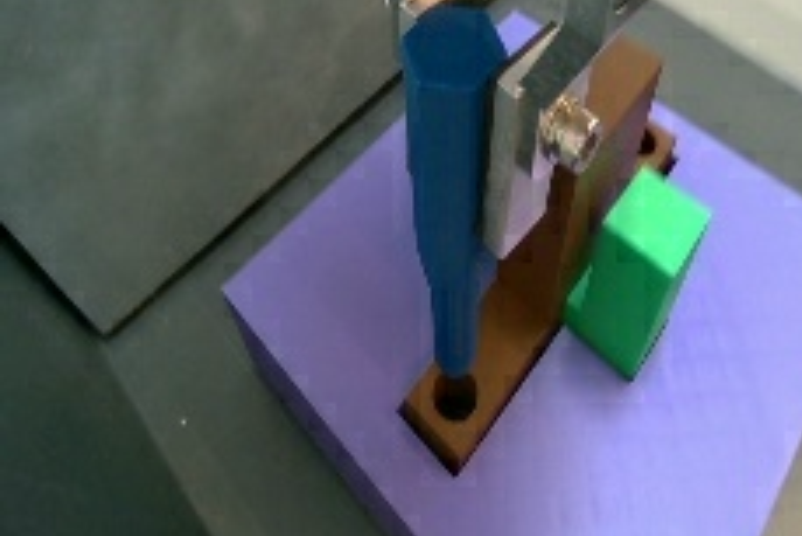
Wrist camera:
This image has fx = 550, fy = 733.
### I'm about to grab the green block @ (642,253). How wide is it in meters?
0.032 m

### depth of the green block @ (642,253)
Report lengths in meters.
0.201 m

